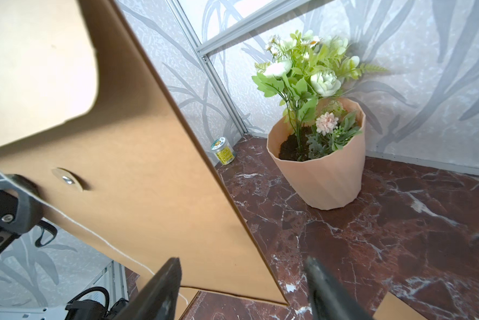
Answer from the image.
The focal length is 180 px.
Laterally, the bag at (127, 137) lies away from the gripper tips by 5.9 cm left.
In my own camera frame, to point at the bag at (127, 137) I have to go up.
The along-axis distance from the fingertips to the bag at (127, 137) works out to 2.7 cm.
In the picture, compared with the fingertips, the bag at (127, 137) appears higher.
